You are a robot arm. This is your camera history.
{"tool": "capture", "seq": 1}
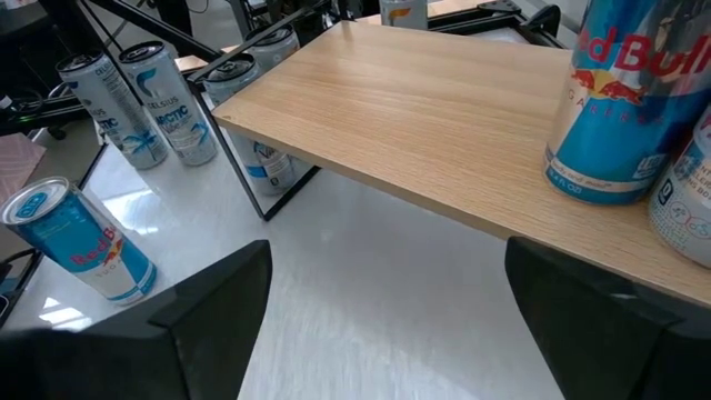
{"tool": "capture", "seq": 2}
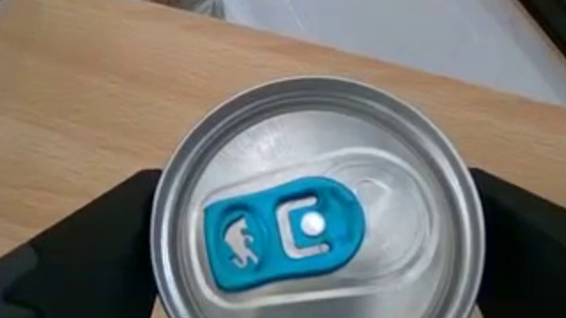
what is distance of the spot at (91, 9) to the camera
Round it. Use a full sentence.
The depth of the spot at (91, 9) is 27 centimeters.
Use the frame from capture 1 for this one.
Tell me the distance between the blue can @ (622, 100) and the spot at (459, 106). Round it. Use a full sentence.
From the blue can @ (622, 100) to the spot at (459, 106) it is 12 centimeters.
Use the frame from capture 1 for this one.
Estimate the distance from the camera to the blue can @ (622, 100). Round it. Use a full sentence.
In camera coordinates, the blue can @ (622, 100) has a depth of 15 centimeters.
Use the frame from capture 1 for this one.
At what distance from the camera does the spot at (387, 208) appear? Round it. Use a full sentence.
The camera sees the spot at (387, 208) at a depth of 40 centimeters.
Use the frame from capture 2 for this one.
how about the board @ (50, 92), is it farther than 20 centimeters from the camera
yes
